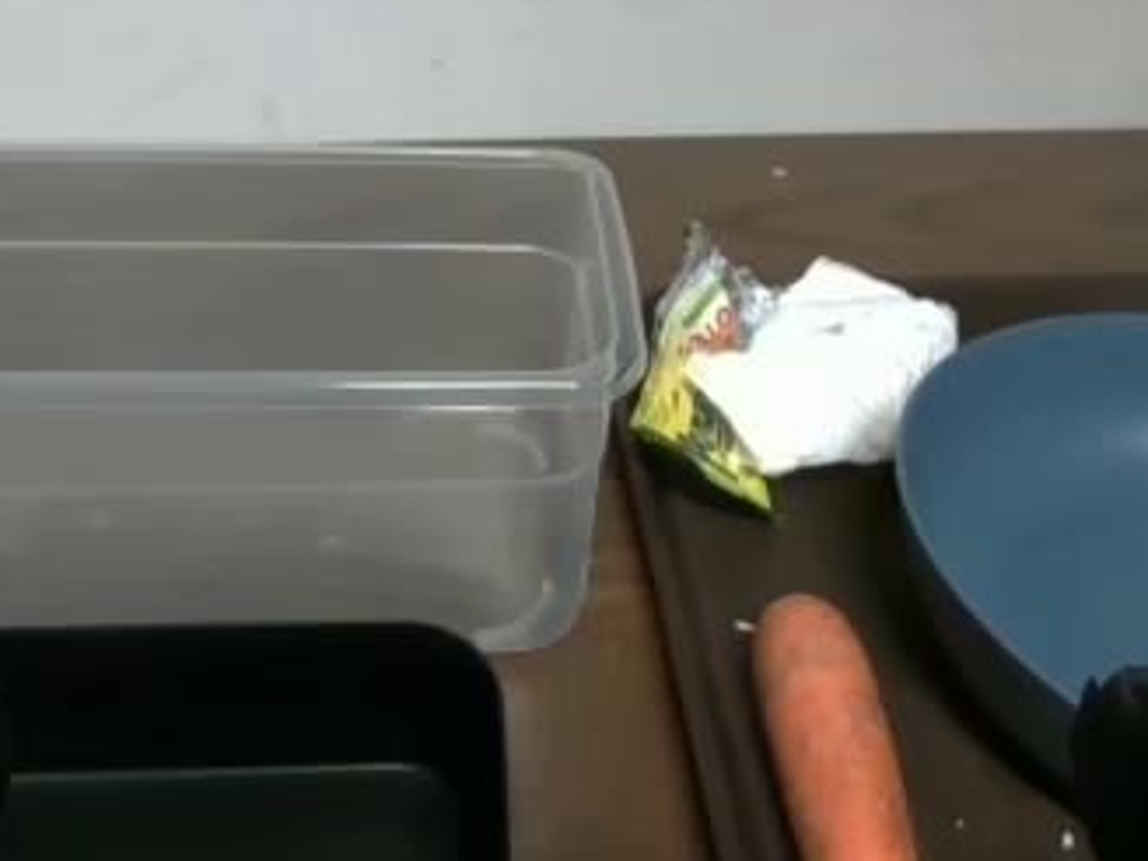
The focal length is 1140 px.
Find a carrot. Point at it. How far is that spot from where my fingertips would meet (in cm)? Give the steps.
Where the fingertips would meet: at (539, 729), depth ≈ 9.5 cm
Carrot: at (834, 757), depth ≈ 25.7 cm
Forward = object depth - fingertip depth = 25.7 - 9.5 = 16.2 cm
Right of the fingertips ≈ 6.5 cm
Down from the fingertips ≈ 6.4 cm
Distance = √(forward² + right² + down²) = √(16.2² + 6.5² + 6.4²) = 18.6 cm
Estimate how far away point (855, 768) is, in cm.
25.4
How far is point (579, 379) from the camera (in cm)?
25.7
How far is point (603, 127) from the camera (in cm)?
62.3
